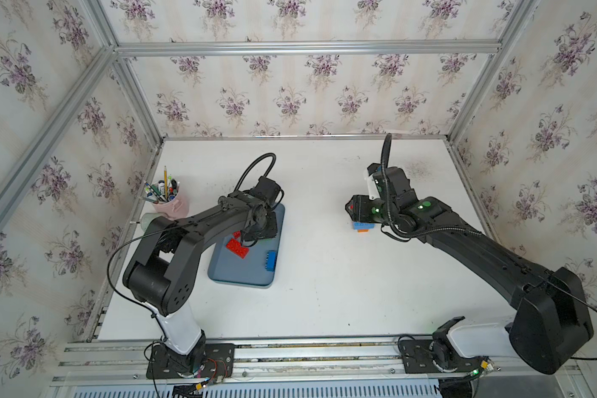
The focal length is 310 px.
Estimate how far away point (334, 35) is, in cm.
98.2
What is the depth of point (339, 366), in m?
0.74
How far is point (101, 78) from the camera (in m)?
0.87
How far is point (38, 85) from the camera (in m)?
0.71
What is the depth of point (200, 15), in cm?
92.2
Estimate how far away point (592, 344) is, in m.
0.44
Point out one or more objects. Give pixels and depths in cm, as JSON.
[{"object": "aluminium base rail", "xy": [351, 375], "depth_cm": 73.4}, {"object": "pink pen holder cup", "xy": [169, 207], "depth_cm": 92.7}]
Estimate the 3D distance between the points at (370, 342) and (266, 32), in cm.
92.5
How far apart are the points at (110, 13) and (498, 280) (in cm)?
112.7
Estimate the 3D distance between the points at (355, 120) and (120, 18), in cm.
85.9
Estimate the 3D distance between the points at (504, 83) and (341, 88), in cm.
52.4
